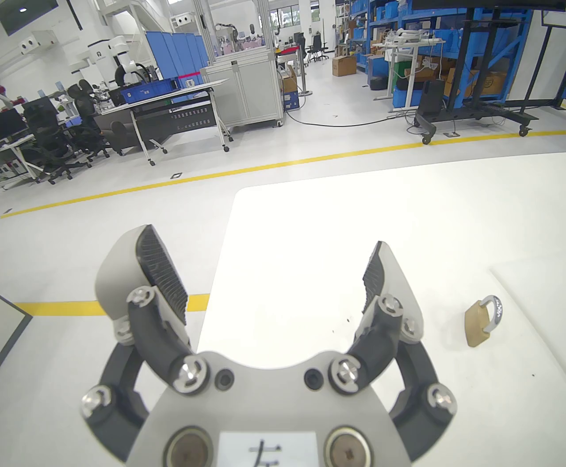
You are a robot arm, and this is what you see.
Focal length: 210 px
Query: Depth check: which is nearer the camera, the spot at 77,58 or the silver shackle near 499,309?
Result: The silver shackle near 499,309 is in front.
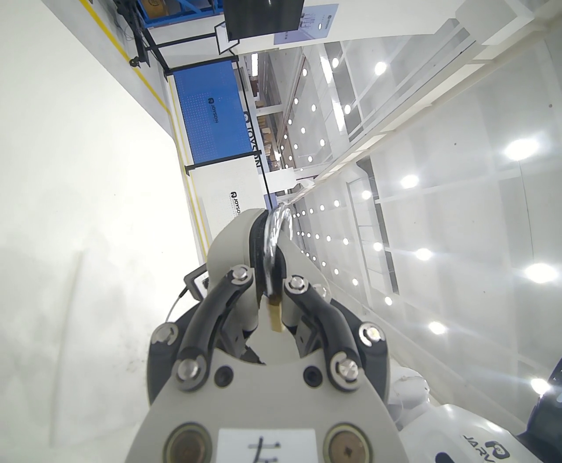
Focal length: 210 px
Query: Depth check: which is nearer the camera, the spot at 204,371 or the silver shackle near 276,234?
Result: The spot at 204,371 is in front.
